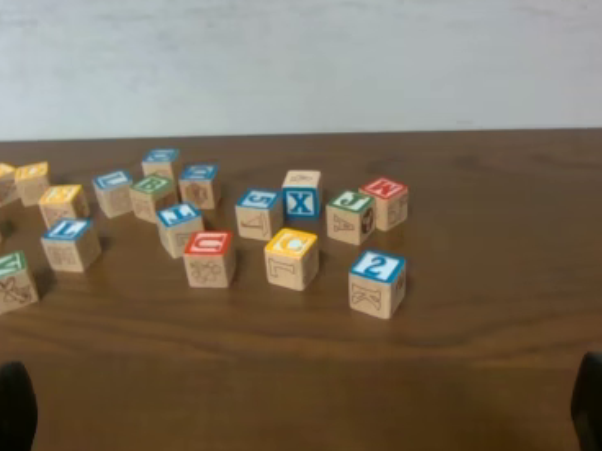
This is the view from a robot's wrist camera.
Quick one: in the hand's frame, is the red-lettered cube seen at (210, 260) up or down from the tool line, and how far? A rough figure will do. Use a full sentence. The up/down move of the end effector in its own frame that lines it up with the red-lettered cube seen at (210, 260) is 11 centimetres down.
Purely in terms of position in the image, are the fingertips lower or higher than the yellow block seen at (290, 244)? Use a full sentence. The fingertips are lower in the image.
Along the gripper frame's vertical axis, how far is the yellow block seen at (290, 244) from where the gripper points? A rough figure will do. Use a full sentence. For the arm to point straight at the yellow block seen at (290, 244), its up/down shift in the end effector's frame is 10 centimetres down.
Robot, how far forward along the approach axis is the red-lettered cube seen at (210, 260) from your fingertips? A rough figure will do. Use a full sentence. The forward distance from the fingertips along the tool axis to the red-lettered cube seen at (210, 260) is 26 centimetres.
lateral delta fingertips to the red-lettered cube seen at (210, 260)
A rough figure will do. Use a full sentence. The side offset from the fingertips to the red-lettered cube seen at (210, 260) works out to 6 centimetres to the left.
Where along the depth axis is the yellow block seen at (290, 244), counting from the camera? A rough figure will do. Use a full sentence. From the look of it, the yellow block seen at (290, 244) is 37 centimetres from the camera.
